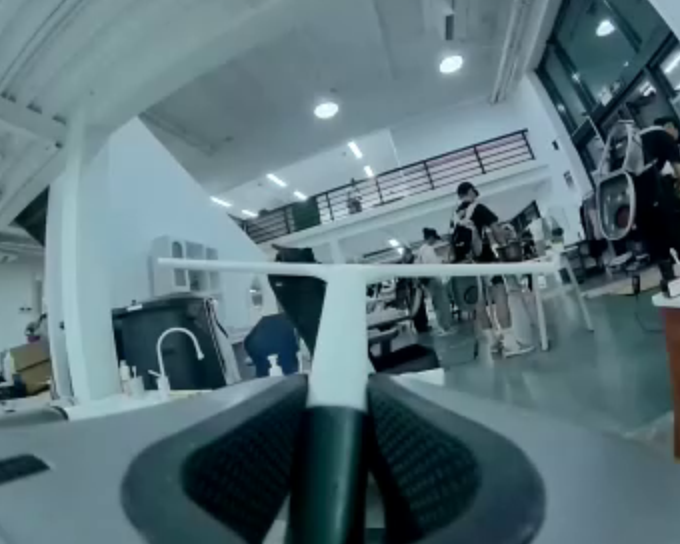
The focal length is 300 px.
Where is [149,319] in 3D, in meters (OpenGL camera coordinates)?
(-1.179, -0.315, -1.707)

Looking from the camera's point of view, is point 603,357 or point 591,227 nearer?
point 603,357

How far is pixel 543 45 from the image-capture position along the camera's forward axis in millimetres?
3845

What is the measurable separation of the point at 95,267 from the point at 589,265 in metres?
6.839

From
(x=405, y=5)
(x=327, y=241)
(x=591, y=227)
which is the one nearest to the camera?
(x=405, y=5)

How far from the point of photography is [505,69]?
4.671 metres

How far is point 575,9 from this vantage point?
276.6 cm

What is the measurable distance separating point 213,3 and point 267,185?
589.9cm

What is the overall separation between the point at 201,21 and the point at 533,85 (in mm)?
6129

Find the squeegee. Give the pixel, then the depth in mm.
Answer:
(331, 315), 121 mm

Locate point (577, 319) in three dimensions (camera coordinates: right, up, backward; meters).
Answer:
(2.419, -0.546, -2.643)

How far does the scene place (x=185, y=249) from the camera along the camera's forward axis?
3.263 meters

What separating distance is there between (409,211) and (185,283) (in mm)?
4633

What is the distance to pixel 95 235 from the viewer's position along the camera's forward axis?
1.682 meters

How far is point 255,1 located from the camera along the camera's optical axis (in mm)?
1203

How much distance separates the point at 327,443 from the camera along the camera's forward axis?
0.094m

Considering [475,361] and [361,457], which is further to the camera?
[475,361]

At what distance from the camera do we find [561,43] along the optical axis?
350.4 cm
